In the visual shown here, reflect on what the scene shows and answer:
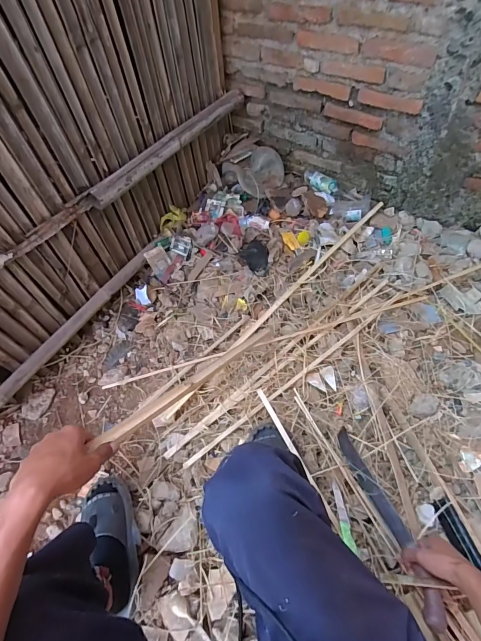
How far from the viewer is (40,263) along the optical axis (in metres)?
1.016

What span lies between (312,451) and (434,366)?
1.530 ft

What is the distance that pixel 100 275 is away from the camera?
1233mm

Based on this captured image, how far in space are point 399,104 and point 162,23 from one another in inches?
30.73

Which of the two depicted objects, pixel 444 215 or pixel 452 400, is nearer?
pixel 452 400

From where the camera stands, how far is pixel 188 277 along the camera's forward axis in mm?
1343

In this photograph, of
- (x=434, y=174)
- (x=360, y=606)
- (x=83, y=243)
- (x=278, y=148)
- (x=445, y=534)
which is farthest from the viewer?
(x=278, y=148)

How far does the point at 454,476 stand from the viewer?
0.893 meters

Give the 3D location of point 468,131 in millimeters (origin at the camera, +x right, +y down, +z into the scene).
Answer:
(722, -598, 1123)

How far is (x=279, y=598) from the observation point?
375 mm

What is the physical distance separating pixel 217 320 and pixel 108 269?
0.440 m

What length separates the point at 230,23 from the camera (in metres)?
1.299

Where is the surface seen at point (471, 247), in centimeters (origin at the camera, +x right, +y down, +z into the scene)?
(83.4, -26.2, 127.8)

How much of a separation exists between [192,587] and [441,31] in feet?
5.096

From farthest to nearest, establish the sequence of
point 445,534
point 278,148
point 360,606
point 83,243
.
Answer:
point 278,148
point 83,243
point 445,534
point 360,606

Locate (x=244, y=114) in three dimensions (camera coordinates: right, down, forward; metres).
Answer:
(0.019, -0.909, 1.566)

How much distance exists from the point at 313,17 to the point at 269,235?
2.276 ft

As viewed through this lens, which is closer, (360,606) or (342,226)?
(360,606)

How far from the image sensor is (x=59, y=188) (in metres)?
0.986

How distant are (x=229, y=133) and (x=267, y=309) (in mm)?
908

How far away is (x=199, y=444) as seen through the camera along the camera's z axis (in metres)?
0.991

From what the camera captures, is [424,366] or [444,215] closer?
[424,366]

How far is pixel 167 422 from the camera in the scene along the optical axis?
102.2 centimetres
